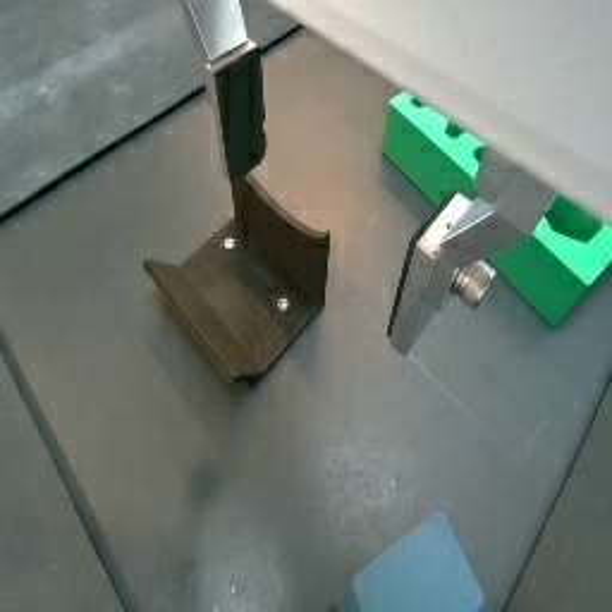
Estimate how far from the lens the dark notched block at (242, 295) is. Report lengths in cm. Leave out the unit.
34

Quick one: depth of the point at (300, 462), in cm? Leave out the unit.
28

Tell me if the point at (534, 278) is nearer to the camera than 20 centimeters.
nope

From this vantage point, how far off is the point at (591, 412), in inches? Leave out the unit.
12

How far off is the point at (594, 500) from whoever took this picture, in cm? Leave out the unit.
25

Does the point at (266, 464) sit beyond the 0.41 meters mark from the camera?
nope

